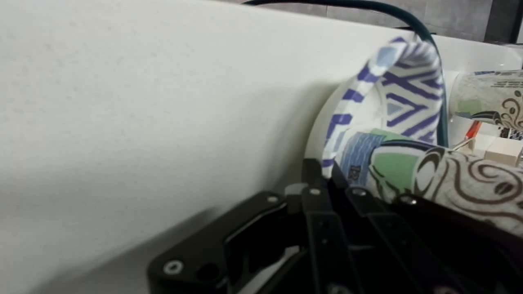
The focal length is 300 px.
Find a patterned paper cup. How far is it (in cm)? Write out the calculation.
Position in the image: (485, 99)
Edge pixels: (486, 71), (486, 121)
Size in pixels = 121 - 71 = 50 px
Real size ≈ 6.4 cm
Depth = focal length * real size / size in pixels = 300 * 6.4 / 50 = 38.4 cm
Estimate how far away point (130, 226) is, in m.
0.119
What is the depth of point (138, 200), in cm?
11.9
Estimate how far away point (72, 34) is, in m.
0.092
